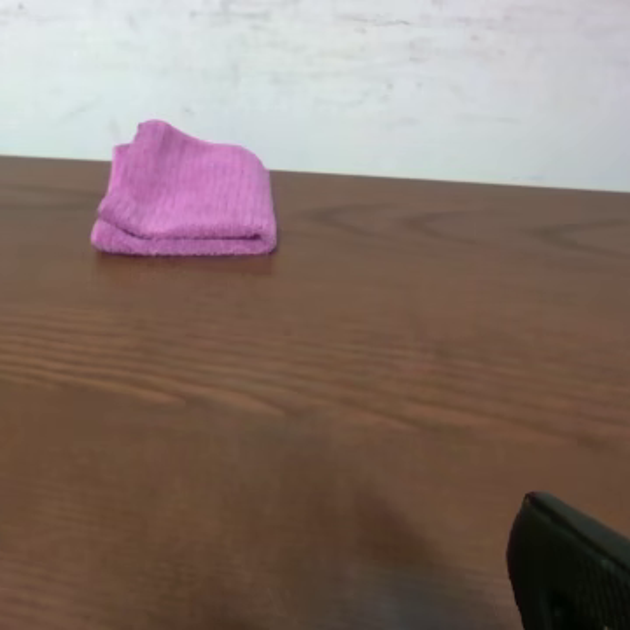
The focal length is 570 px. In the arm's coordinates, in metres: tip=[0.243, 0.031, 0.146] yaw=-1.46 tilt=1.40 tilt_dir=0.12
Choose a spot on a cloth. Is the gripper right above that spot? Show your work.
Cloth: pixel (186, 198)
Where the gripper would land: below the picture
Gap right in the picture ≈ -0.054 m
Gap up in the picture ≈ 0.401 m
Picture right, in the arm's axes = (cos(yaw), sin(yaw)) = (cos(-1.46), sin(-1.46)) = (0.111, -0.994)
Picture up, in the arm's axes = (-sin(yaw), cos(yaw)) = (0.994, 0.111)
Move = gap right · picture right + gap up · picture up = -0.054 · (0.111, -0.994) + 0.401 · (0.994, 0.111) = (0.393, 0.098) m
New position = tip + move = (0.243, 0.031) + (0.393, 0.098) = (0.636, 0.129) m
Length of the move = √(0.393² + 0.098²) = 0.405 m
Lined up (within 0.02 m)? 0.405 ≥ 0.02, so no
